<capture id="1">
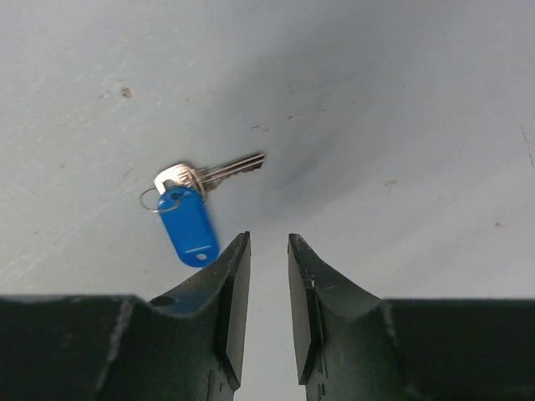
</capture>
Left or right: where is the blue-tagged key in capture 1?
left
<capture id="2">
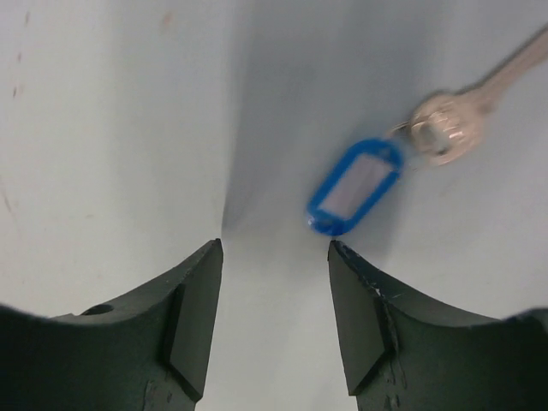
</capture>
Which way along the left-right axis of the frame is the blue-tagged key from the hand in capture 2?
right
